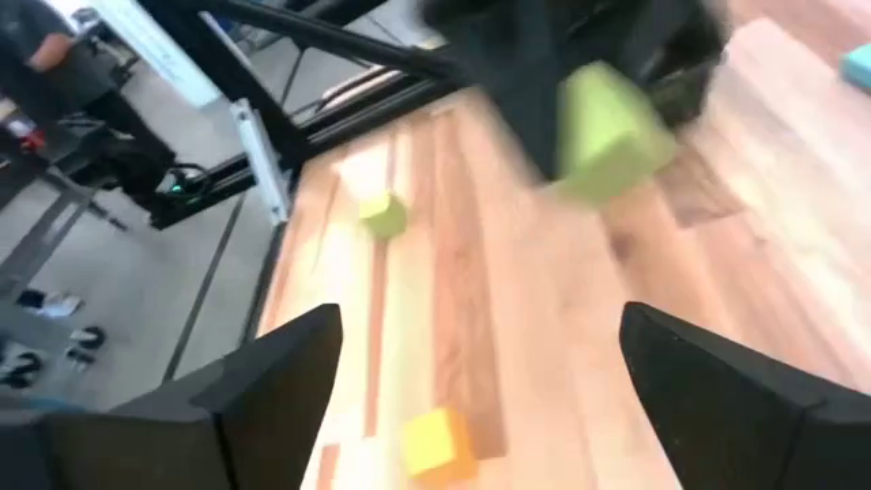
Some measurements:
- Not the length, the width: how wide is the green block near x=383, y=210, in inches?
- 1.5 inches
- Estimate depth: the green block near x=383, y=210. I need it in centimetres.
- 38.9 centimetres
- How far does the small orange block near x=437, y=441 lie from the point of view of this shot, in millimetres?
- 237 millimetres
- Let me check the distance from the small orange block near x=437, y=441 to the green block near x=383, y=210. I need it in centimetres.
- 21.2 centimetres
